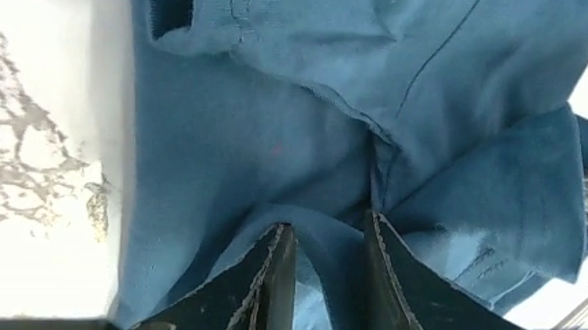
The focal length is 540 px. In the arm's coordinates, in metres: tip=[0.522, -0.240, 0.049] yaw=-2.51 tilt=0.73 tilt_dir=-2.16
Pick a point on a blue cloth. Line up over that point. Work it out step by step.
Blue cloth: pixel (372, 6)
Where the gripper would land: (312, 212)
Error right in the image ≈ 0.033 m
Error up in the image ≈ 0.049 m
Image right, in the arm's axes = (cos(yaw), sin(yaw)) = (cos(-2.51), sin(-2.51)) = (-0.807, -0.590)
Image up, in the arm's axes = (-sin(yaw), cos(yaw)) = (0.590, -0.807)
Move = error right × image right + error up × image up = 0.033 × (-0.807, -0.590) + 0.049 × (0.590, -0.807) = (0.002, -0.059) m
Target = tip + move = (0.522, -0.240) + (0.002, -0.059) = (0.524, -0.299) m
Length of the move = √(0.002² + (-0.059)²) = 0.059 m
Lined up before moving (within 0.02 m)? 0.059 ≥ 0.02, so no
